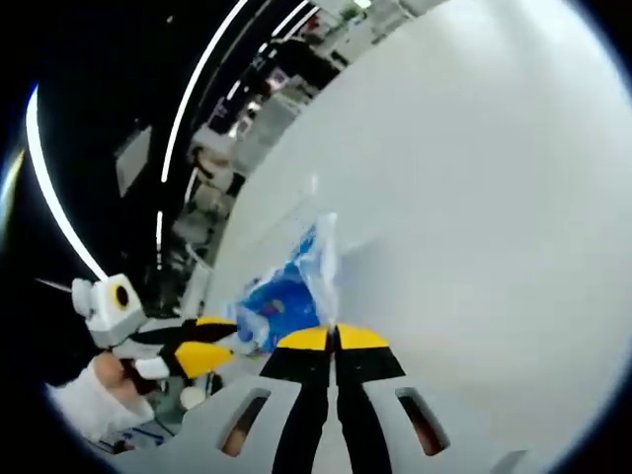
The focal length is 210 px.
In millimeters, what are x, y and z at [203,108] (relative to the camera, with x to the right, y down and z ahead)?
(-2735, -2717, 3427)

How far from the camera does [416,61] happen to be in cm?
25.7

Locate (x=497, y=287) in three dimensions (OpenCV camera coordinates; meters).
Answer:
(0.097, 0.032, 0.088)

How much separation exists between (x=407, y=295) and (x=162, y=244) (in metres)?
5.665

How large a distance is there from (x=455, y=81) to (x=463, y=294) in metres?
0.241

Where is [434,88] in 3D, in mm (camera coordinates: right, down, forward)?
(136, -182, 195)

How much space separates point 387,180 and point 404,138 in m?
0.057

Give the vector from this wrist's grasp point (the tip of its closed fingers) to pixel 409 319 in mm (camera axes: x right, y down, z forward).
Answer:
(44, 4, -3)

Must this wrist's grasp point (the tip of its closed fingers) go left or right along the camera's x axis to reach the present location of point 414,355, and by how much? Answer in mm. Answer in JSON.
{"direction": "right", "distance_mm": 44}

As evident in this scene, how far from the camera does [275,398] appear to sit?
1.83 inches

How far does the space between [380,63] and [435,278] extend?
19.90 inches

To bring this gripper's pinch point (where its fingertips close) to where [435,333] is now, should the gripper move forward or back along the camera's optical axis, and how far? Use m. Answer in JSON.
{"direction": "back", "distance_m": 0.022}

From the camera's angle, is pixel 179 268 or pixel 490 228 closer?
pixel 490 228

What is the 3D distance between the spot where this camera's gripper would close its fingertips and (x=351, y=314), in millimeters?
41

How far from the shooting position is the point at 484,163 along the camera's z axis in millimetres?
121

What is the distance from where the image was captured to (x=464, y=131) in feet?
0.471

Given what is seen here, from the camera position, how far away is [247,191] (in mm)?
888

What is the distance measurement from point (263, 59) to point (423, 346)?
3.410 metres

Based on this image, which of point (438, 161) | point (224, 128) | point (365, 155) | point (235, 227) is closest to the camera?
point (438, 161)

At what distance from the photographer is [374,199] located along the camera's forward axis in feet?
0.672

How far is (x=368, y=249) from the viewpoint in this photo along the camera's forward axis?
7.20 inches

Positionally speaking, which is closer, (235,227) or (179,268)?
(235,227)

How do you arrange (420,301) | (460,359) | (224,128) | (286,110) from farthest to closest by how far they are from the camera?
(224,128), (286,110), (420,301), (460,359)

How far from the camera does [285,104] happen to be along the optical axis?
2.744 feet

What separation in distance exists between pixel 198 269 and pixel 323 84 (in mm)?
2608

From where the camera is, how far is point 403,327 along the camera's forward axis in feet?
0.412

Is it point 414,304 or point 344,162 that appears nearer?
point 414,304
